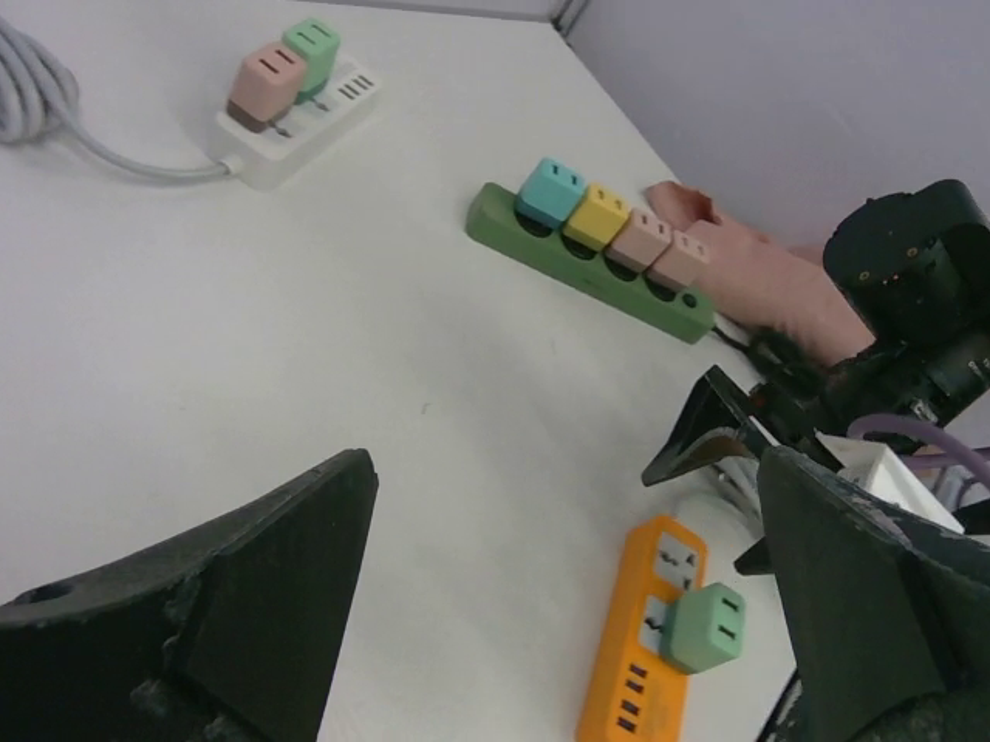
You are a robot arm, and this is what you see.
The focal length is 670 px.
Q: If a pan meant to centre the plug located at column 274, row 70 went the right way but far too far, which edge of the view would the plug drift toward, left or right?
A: right
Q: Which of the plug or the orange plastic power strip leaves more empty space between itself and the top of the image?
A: the orange plastic power strip
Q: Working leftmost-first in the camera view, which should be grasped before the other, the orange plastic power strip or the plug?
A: the plug
